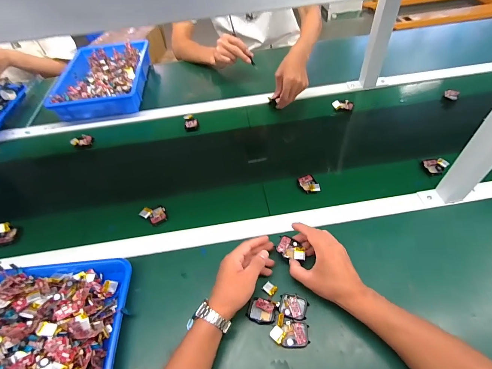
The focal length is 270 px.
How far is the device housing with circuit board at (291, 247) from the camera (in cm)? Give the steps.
Endpoints: (276, 245), (305, 260)
Physical span ≈ 5.5 cm
Span in pixels = √((305 − 276)² + (260 − 245)²) = 33 px
Distance = focal length × physical span ÷ span in pixels = 270 × 5.5 ÷ 33 = 45.0 cm
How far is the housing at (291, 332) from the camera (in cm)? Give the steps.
Endpoints: (269, 333), (308, 333)
Physical span ≈ 6.2 cm
Span in pixels = 308 − 269 = 39 px
Distance = focal length × physical span ÷ span in pixels = 270 × 6.2 ÷ 39 = 42.9 cm
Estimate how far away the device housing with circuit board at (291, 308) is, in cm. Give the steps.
Endpoints: (278, 307), (307, 307)
Physical span ≈ 4.8 cm
Span in pixels = 307 − 278 = 29 px
Distance = focal length × physical span ÷ span in pixels = 270 × 4.8 ÷ 29 = 44.7 cm
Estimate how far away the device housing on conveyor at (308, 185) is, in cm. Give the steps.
Endpoints: (300, 188), (317, 182)
Physical span ≈ 4.0 cm
Span in pixels = √((317 − 300)² + (188 − 182)²) = 18 px
Distance = focal length × physical span ÷ span in pixels = 270 × 4.0 ÷ 18 = 60.0 cm
